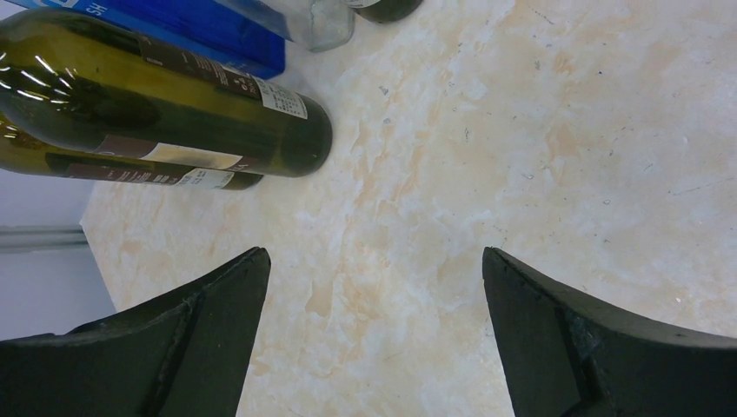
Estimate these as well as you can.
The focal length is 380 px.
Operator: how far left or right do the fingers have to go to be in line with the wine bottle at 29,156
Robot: Left: 9.0 in
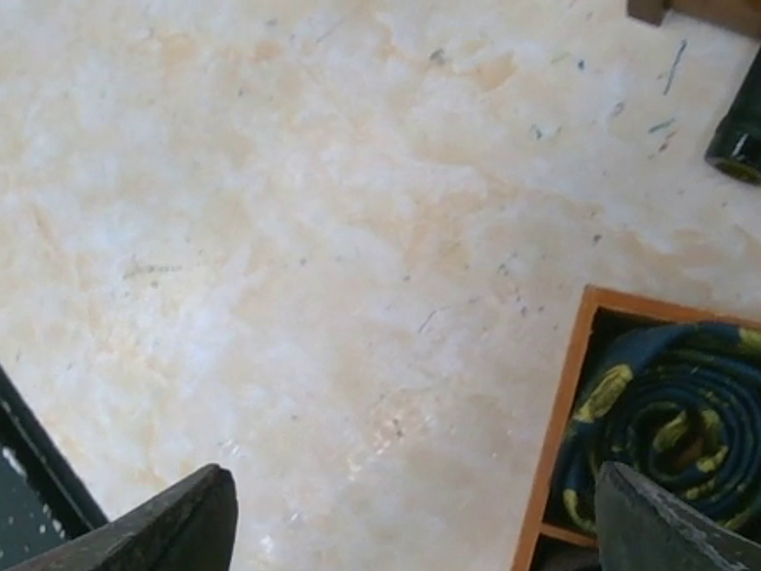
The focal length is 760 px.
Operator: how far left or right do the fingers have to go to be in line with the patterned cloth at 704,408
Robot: Right: 3.9 in
